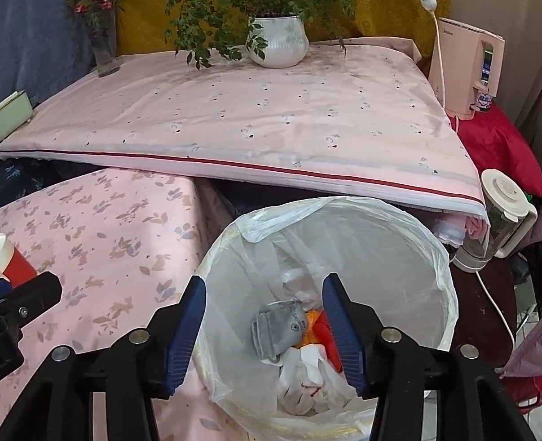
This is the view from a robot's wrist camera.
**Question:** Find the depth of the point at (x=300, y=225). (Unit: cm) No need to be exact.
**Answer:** 32

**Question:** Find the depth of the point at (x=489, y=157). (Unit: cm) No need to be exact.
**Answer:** 51

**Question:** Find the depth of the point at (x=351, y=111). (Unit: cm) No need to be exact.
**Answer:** 44

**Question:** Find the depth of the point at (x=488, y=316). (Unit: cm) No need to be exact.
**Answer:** 45

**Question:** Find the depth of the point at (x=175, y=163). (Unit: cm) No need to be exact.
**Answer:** 38

